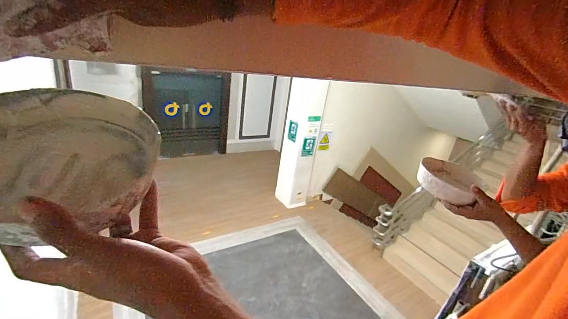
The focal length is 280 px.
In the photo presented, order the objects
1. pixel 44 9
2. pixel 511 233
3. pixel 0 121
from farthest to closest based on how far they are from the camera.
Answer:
1. pixel 511 233
2. pixel 0 121
3. pixel 44 9

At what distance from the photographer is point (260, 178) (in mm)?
1433

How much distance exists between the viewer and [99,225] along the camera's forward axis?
25.4 centimetres

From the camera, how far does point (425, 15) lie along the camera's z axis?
283 millimetres

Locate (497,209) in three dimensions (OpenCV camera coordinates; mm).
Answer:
(524, 123, 684)

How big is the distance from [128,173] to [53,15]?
0.153 metres

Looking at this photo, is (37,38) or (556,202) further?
(556,202)

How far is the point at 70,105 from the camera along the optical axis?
1.013 feet

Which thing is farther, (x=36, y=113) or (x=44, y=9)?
(x=36, y=113)

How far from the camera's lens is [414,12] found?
28.3cm

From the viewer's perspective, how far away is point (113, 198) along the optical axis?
0.275 meters

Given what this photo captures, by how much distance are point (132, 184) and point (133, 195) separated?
1.4cm

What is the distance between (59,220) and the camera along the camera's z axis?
0.195 metres

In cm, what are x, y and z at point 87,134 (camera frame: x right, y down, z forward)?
(-22.0, -2.8, 31.2)

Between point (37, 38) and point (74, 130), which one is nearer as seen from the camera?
point (37, 38)

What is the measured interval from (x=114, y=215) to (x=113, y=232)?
1.7cm

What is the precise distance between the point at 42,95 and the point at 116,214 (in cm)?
15.7

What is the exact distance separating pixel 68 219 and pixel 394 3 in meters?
0.342

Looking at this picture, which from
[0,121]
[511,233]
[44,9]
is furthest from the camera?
[511,233]

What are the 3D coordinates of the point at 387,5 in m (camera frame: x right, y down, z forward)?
(0.105, -0.157, 0.283)

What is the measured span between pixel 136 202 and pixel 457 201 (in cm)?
73.5

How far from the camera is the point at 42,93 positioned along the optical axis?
11.64 inches

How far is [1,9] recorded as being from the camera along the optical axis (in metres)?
0.205
